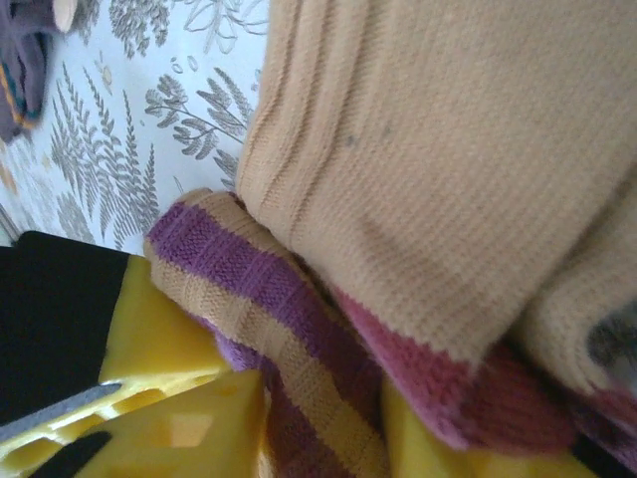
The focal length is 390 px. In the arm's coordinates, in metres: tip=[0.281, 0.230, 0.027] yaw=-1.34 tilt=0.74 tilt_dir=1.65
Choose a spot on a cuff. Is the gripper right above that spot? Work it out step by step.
Cuff: at (249, 289)
Spot straight below the gripper: (326, 386)
Gap right in the image ≈ -0.019 m
Gap up in the image ≈ 0.022 m
Image right, in the arm's axes = (cos(yaw), sin(yaw)) = (cos(-1.34), sin(-1.34)) = (0.229, -0.973)
Image up, in the arm's axes = (-sin(yaw), cos(yaw)) = (0.973, 0.229)
Move = gap right × image right + gap up × image up = -0.019 × (0.229, -0.973) + 0.022 × (0.973, 0.229) = (0.017, 0.024) m
Target = tip + move = (0.281, 0.230) + (0.017, 0.024) = (0.298, 0.254) m
Distance to move = √(0.017² + 0.024²) = 0.029 m
Lined up (within 0.02 m)? 0.029 ≥ 0.02, so no
